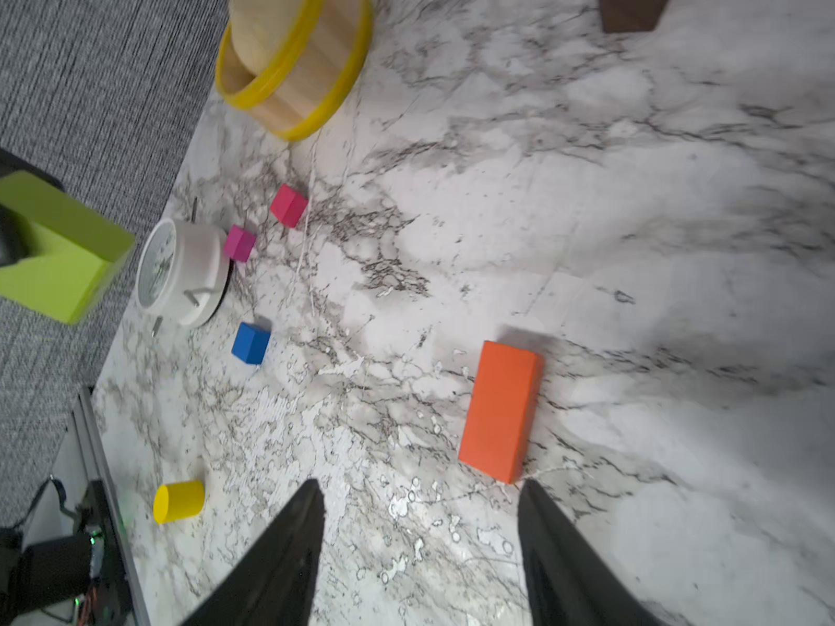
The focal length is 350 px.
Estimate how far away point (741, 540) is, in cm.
12.8
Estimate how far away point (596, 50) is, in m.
0.200
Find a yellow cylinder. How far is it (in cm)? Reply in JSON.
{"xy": [179, 501], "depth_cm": 31.3}
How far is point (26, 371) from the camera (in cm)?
55.9
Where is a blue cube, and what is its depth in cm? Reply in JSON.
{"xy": [251, 342], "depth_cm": 31.2}
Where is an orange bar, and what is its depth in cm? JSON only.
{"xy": [501, 408], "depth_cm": 17.3}
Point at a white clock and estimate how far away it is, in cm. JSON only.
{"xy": [179, 272], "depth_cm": 35.5}
